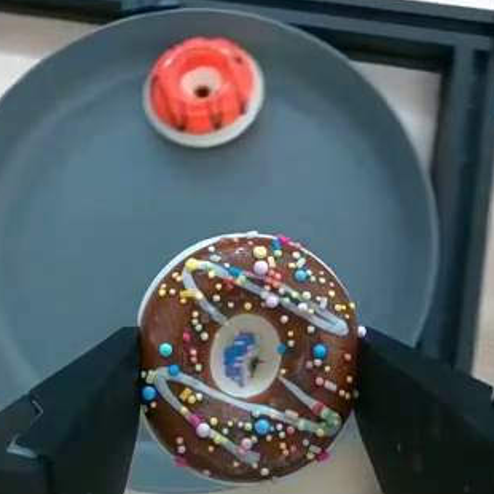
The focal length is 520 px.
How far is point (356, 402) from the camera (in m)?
0.10
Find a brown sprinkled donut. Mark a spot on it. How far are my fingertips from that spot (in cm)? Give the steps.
Where the fingertips would meet: pixel (255, 355), depth ≈ 10.9 cm
Brown sprinkled donut: pixel (246, 314), depth ≈ 9.6 cm
Ahead = object depth - fingertip depth = 9.6 - 10.9 = -1.3 cm
Right of the fingertips ≈ -0.3 cm
Down from the fingertips ≈ -1.0 cm
Total distance = √(ahead² + right² + down²) = √((-1.3)² + (-0.3)² + (-1.0)²) = 1.7 cm
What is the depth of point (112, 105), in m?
0.24
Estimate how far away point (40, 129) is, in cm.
23.3
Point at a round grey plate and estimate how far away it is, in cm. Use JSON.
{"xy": [86, 198], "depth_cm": 22.9}
